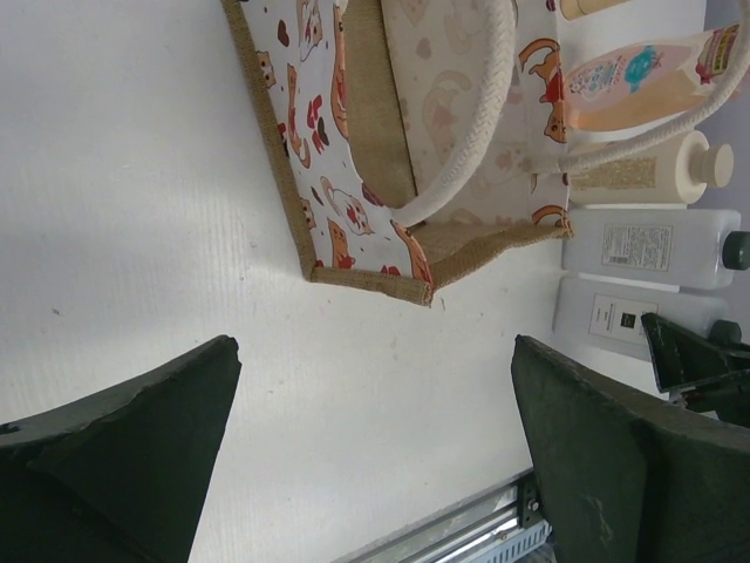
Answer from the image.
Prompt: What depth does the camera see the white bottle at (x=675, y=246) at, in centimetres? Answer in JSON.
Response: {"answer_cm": 44.1}

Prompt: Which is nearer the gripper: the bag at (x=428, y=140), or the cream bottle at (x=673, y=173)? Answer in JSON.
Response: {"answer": "bag"}

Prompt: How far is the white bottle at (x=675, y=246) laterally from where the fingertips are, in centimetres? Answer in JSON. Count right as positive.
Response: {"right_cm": 28.8}

